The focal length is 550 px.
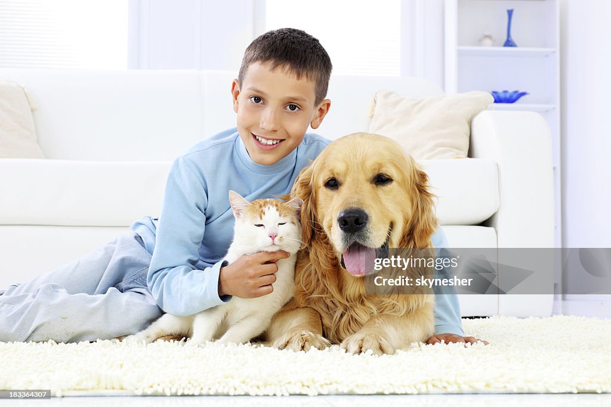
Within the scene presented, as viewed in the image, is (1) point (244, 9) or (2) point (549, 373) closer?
(2) point (549, 373)

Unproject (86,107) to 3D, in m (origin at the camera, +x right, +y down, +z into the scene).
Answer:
(-1.15, -0.50, 2.91)

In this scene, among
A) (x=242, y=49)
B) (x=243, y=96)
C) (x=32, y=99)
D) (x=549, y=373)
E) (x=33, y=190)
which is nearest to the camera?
(x=549, y=373)

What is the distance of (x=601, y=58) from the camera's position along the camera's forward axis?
4055 mm

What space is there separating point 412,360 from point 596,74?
3.88m

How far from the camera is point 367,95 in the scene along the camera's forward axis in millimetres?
3090

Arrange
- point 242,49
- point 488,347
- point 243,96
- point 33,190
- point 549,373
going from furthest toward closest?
1. point 242,49
2. point 33,190
3. point 243,96
4. point 488,347
5. point 549,373

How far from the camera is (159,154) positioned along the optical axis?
2891 mm

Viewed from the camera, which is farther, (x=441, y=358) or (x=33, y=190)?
(x=33, y=190)

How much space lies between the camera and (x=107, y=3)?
4539 mm

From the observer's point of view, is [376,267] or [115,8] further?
[115,8]

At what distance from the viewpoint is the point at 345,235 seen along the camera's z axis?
117 cm

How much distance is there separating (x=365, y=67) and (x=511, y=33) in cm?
133

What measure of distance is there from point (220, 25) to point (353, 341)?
12.6ft

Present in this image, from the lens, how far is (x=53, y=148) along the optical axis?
2.86 metres

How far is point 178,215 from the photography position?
1396mm

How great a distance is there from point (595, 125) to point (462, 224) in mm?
2514

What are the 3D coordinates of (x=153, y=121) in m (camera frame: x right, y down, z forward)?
(-0.80, -0.44, 2.93)

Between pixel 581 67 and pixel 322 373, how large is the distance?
4305 millimetres

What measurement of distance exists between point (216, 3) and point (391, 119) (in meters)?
2.34

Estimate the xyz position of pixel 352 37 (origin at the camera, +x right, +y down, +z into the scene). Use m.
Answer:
(0.41, -1.46, 4.87)

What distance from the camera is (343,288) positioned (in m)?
1.30

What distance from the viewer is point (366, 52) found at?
16.0ft
